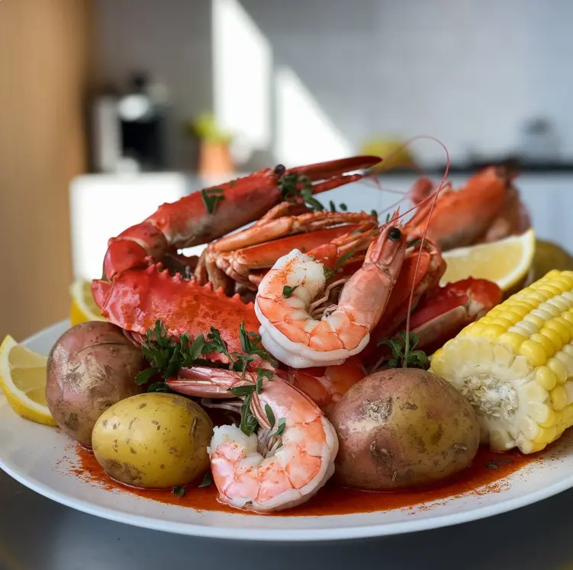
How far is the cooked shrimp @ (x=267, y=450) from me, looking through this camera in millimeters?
484mm
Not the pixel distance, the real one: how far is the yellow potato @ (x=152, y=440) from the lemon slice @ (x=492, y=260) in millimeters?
305mm
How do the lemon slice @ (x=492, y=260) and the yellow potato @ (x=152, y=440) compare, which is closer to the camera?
the yellow potato
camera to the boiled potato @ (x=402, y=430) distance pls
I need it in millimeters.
479mm
